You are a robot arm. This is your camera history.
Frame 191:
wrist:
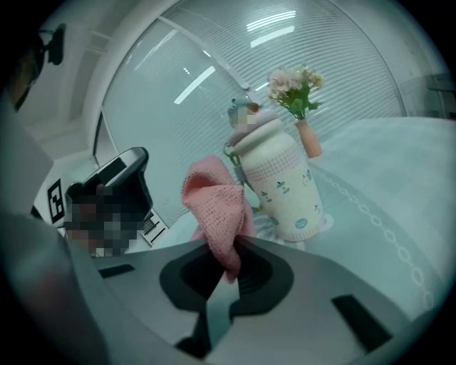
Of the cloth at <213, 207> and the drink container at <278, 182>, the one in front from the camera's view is the cloth.
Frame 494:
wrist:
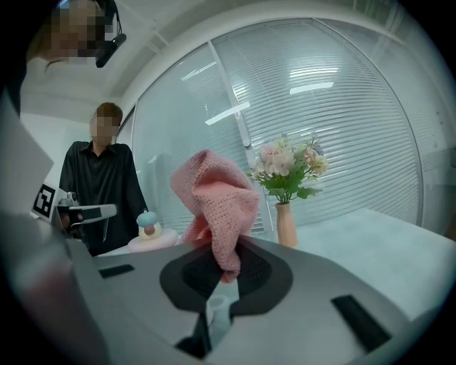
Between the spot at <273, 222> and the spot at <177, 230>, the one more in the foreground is the spot at <273, 222>.
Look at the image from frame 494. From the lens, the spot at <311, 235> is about 276 millimeters away.
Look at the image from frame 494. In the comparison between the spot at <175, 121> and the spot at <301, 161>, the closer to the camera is the spot at <301, 161>.
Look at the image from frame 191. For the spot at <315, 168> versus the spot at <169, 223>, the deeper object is the spot at <169, 223>.
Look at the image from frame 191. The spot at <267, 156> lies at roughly 97 millimeters from the camera.
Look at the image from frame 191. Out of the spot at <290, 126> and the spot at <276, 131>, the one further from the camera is the spot at <290, 126>.
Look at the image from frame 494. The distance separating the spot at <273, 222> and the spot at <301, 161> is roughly 308 millimeters.
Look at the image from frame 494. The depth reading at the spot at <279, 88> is 389 millimeters.
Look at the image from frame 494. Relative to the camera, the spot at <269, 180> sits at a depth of 244 millimeters.
